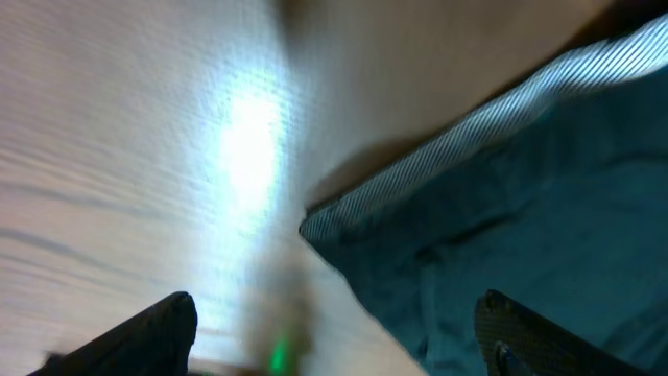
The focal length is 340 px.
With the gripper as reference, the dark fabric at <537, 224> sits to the right.
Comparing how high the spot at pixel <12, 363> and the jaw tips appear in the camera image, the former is lower.
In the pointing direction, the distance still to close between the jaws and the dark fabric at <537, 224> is 95 mm.
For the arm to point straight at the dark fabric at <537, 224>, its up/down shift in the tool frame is 32 mm down.
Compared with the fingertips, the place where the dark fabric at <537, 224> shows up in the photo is higher.
